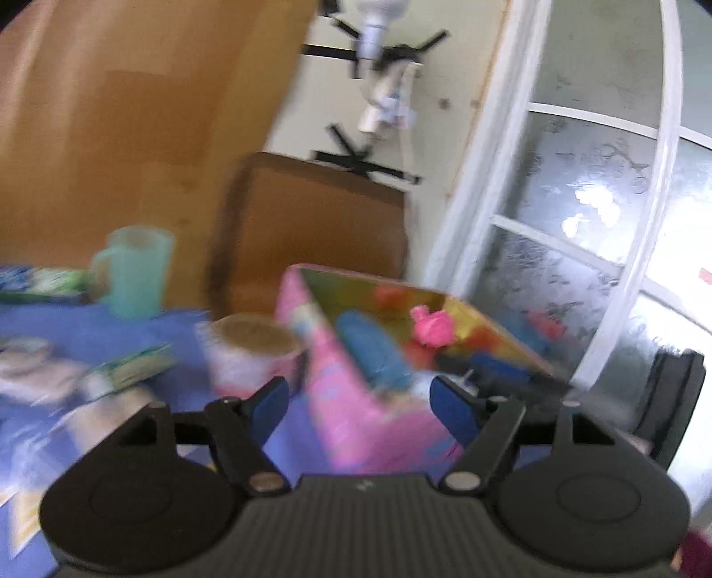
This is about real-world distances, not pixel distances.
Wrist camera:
Q1. distance point 192,194 and point 257,180
A1. 99mm.

Q2. Estimate the true distance between point 175,100 and point 558,233.
A2. 666mm.

Q3. Give the range difference of point 257,180 relative to point 255,360.
A3. 170mm.

Q4. Find the distance between point 164,331 and the camera.
A4. 334mm.

